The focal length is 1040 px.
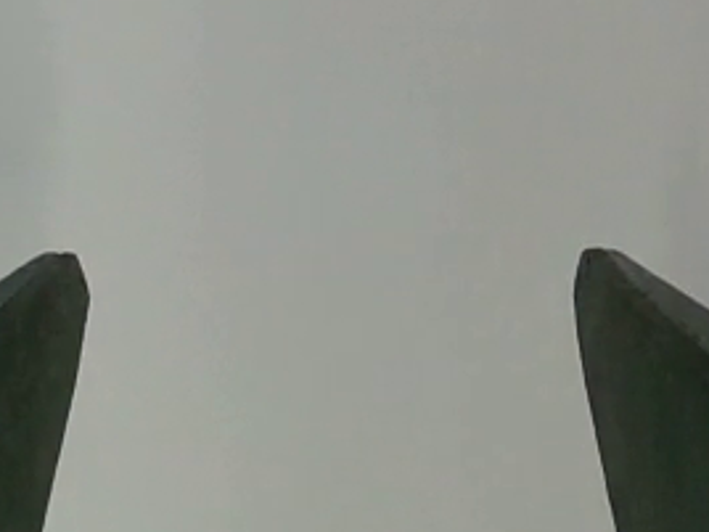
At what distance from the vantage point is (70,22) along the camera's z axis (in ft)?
0.88

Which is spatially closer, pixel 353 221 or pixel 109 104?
pixel 109 104

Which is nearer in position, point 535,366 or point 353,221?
point 353,221

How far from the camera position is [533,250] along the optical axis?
0.38 meters

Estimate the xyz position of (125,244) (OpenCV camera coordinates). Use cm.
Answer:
(-6.2, -0.7, 27.7)

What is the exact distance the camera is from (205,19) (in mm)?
295

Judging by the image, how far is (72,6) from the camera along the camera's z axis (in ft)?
0.88

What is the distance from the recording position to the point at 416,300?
1.133 feet

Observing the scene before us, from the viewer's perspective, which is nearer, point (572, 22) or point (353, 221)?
point (353, 221)

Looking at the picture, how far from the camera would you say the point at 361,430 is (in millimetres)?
328

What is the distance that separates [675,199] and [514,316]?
118 millimetres

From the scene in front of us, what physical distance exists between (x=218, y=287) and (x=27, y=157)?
0.219 ft

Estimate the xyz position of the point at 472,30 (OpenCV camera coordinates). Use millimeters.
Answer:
(43, -88, 369)

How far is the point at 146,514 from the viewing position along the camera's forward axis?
0.28m

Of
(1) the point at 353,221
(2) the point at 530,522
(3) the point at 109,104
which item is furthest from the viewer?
(2) the point at 530,522

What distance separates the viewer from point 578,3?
0.41 meters

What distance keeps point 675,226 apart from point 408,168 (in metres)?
0.16

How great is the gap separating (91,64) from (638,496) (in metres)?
0.20

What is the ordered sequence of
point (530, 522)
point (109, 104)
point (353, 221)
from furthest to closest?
point (530, 522) → point (353, 221) → point (109, 104)

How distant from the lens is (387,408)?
0.34 meters

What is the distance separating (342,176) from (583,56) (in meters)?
0.14

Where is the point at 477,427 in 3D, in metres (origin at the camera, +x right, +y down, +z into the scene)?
(0.042, 0.053, 0.361)

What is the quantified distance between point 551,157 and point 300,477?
6.33 inches
